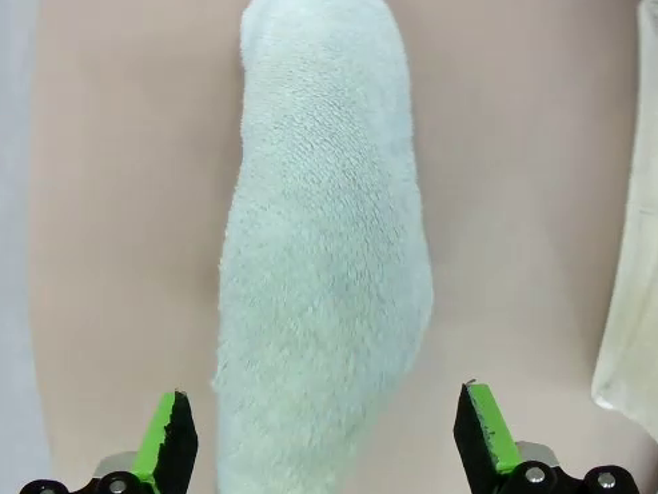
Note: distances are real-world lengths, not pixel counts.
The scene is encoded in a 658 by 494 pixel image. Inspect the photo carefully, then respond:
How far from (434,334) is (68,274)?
9.41 inches

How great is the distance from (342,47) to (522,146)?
0.415 ft

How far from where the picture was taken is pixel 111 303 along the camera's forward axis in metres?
0.291

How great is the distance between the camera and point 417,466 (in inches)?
11.99

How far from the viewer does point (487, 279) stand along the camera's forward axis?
0.909ft

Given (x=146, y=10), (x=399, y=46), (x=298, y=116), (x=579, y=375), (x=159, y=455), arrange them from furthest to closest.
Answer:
(x=579, y=375) > (x=146, y=10) > (x=399, y=46) > (x=298, y=116) > (x=159, y=455)

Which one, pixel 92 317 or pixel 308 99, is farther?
pixel 92 317

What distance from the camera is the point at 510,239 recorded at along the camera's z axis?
0.892ft

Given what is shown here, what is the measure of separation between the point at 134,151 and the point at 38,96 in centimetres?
8.3

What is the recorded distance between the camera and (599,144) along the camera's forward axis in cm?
25.8

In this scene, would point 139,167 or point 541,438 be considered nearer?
point 139,167

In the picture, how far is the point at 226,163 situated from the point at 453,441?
23.0cm

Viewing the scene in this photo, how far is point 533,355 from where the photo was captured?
28.5 cm

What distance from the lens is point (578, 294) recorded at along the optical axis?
27.6 cm

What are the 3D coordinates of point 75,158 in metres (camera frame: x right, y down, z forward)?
(-0.159, -0.058, 0.272)

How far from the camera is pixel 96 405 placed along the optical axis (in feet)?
1.006

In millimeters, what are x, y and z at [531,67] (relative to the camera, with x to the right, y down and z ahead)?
(118, -105, 252)

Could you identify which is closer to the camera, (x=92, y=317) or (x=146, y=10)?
(x=146, y=10)

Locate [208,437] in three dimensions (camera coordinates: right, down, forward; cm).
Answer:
(-8.2, 13.0, 30.6)

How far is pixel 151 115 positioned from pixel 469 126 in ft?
0.603

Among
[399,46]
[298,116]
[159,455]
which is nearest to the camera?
[159,455]

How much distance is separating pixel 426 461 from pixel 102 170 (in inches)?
11.23

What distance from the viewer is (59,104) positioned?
26.6 cm
